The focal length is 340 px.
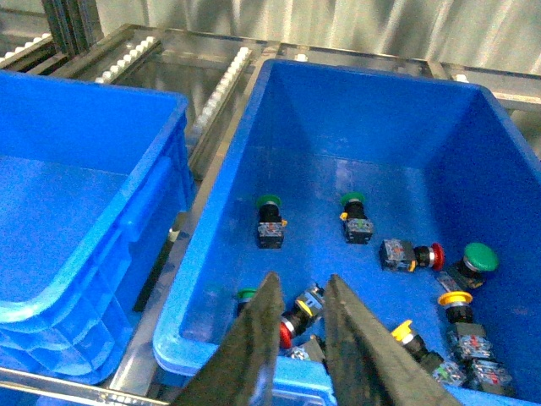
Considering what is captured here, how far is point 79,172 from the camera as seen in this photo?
571 mm

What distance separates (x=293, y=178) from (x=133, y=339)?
360 millimetres

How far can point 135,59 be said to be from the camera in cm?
89.8

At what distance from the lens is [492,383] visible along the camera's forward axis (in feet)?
1.068

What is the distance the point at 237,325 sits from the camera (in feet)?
0.244

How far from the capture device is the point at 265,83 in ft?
1.656

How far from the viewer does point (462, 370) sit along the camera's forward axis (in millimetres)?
355

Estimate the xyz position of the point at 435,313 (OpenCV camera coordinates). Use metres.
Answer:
(0.204, 0.130, 0.414)

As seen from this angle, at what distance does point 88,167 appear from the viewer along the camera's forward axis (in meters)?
0.573

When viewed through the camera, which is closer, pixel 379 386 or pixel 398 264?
pixel 379 386

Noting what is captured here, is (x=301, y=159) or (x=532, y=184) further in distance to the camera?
(x=301, y=159)

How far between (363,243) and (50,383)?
0.399 metres

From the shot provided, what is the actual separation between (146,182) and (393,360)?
321 millimetres

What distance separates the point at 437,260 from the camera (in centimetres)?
45.1

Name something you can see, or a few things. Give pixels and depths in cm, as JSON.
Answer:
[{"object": "red-capped button", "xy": [297, 315], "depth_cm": 38.0}]

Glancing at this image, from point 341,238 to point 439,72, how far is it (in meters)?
0.680

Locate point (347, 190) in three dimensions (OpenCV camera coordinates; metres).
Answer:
(0.133, -0.030, 0.583)

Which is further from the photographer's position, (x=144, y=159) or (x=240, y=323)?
(x=144, y=159)
